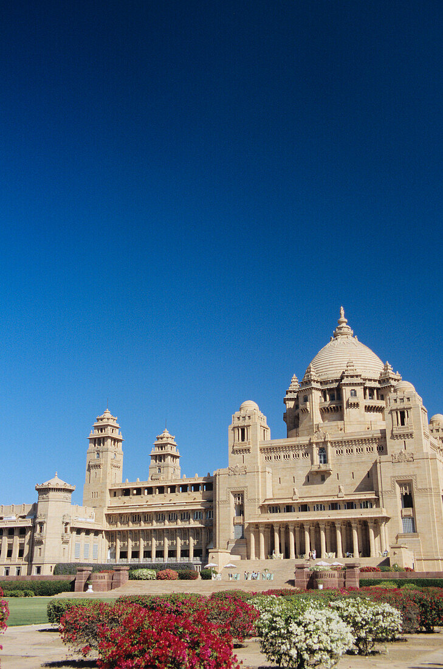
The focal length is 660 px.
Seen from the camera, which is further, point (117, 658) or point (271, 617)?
point (271, 617)

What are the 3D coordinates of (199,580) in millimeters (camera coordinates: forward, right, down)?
(61812, -2113, 23100)

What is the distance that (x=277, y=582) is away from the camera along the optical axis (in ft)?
188

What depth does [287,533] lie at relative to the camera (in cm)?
7988

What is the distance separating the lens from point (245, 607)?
24203mm

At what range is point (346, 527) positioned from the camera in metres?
76.4

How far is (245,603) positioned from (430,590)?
412 inches

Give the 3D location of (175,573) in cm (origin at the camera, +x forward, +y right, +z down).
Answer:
(6344, -440, 2306)

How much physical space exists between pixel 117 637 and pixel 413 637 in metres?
16.9

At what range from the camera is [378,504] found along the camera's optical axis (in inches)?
2980

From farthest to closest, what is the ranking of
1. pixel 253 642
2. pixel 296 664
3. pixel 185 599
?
pixel 253 642 > pixel 185 599 > pixel 296 664

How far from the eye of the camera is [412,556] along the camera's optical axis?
68875 mm

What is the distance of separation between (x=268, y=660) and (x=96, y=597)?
3359 cm

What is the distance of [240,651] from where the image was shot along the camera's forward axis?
81.9ft

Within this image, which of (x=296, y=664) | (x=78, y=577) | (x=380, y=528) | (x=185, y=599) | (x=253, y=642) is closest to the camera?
(x=296, y=664)

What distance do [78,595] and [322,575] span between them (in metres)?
19.7

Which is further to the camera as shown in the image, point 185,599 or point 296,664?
point 185,599

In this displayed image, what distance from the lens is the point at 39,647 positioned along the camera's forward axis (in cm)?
2597

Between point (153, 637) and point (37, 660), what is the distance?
374 inches

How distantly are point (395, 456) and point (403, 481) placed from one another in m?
3.05

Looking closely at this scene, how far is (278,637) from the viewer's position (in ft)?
62.6

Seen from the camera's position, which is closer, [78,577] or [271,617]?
[271,617]

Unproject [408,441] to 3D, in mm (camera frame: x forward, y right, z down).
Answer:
(76688, 21751, 12505)
